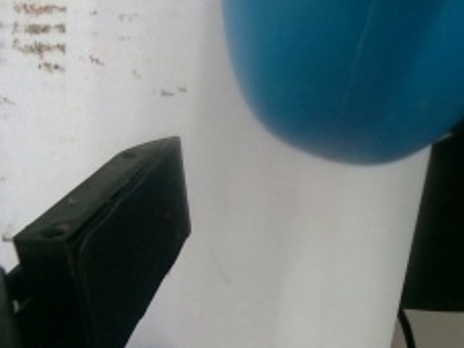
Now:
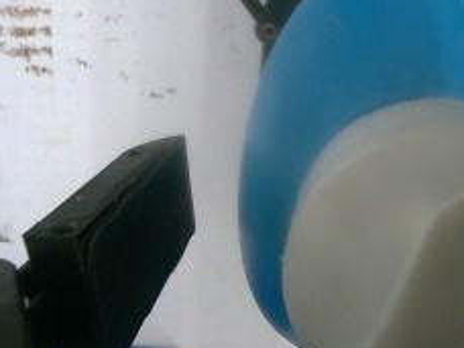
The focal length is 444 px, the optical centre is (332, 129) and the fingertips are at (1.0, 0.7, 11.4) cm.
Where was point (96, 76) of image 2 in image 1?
[108, 74]
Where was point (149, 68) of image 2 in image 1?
[161, 66]
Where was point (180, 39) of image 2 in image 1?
[192, 38]
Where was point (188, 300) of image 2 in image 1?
[192, 304]
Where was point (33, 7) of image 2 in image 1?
[49, 4]
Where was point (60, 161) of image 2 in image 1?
[67, 159]
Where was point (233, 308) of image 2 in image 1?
[237, 313]
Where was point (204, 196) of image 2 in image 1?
[211, 196]
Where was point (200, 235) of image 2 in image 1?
[199, 236]
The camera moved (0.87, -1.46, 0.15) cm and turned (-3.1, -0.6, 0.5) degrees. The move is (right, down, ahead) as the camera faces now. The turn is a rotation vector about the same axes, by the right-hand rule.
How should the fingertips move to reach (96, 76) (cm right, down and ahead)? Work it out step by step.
In image 1: (108, 74)
Lens distortion: small
With the camera's turn undone = (108, 74) rotated by (3.1, 0.6, -0.5) degrees = (111, 52)
Parallax in y = 52 − 76 = -24 px
Pixels from centre = 52 − 129 = -77 px
Depth = (focal length × move down − pixels from centre × move ahead) / parallax = (444 × (-1.46) − (-77) × 0.15) / (-24) = (-648.24 − (-11.55)) / (-24) = -636.69 / (-24) = 26.5 cm
Right of the camera = (x − centre x) × depth / focal length = (96 − 332) × 26.5 / 444 = -14.1 cm
Down from the camera = (y − centre y) × depth / focal length = (76 − 129) × 26.5 / 444 = -3.2 cm
Offset = (right, down, depth) − fingertips = (-14.1, -3.2, 26.5) − (1.0, 0.7, 11.4) = (-15.1, -3.9, 15.1) cm
Between the fingers? no
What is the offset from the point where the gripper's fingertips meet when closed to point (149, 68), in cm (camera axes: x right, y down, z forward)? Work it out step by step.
In image 1: (161, 66)
Lens distortion: small
With the camera's turn undone = (161, 66) rotated by (3.1, 0.6, -0.5) degrees = (164, 43)
Parallax in y = 43 − 68 = -25 px
Pixels from centre = 43 − 129 = -86 px
Depth = (focal length × move down − pixels from centre × move ahead) / parallax = (444 × (-1.46) − (-86) × 0.15) / (-25) = (-648.24 − (-12.9)) / (-25) = -635.34 / (-25) = 25.4 cm
Right of the camera = (x − centre x) × depth / focal length = (149 − 332) × 25.4 / 444 = -10.5 cm
Down from the camera = (y − centre y) × depth / focal length = (68 − 129) × 25.4 / 444 = -3.5 cm
Offset = (right, down, depth) − fingertips = (-10.5, -3.5, 25.4) − (1.0, 0.7, 11.4) = (-11.5, -4.2, 14.0) cm
Between the fingers? no
